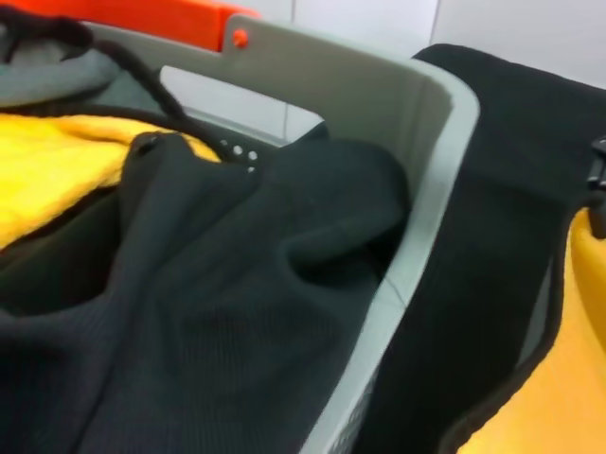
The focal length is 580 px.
The point at x=39, y=27 is at a depth of 30.5 cm.
The point at x=457, y=279 is at a depth of 43.9 cm.
The point at x=281, y=402 is at a depth of 13.2 cm.
The point at x=251, y=253 is at a depth of 15.8 cm.
The dark grey-black cloth at pixel x=238, y=311 is at a depth of 14.4 cm.
The point at x=84, y=47 is at a depth of 30.8 cm.
The camera depth at the point at x=125, y=180 is 17.1 cm.
